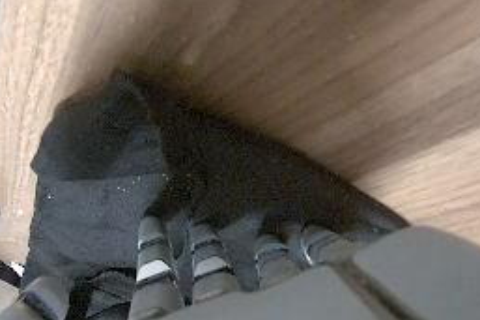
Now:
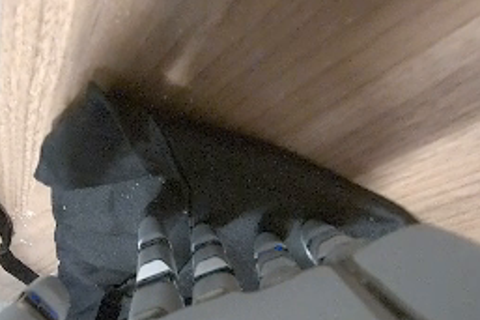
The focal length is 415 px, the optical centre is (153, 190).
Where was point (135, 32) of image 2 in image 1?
[138, 38]
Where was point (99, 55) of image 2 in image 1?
[101, 59]
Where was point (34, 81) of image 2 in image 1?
[33, 81]
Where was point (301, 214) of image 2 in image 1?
[302, 218]
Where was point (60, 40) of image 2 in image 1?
[62, 42]
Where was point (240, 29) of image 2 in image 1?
[243, 40]
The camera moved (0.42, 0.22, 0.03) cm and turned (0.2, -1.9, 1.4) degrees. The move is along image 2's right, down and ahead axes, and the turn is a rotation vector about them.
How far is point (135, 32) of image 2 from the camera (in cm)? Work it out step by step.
Match in image 1: (138, 38)
Lens distortion: small, but non-square pixels can throw off triangulation
Estimated depth ~ 12.5 cm
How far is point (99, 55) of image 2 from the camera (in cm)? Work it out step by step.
Match in image 1: (101, 59)
Lens distortion: small, but non-square pixels can throw off triangulation
Estimated depth ~ 13.7 cm
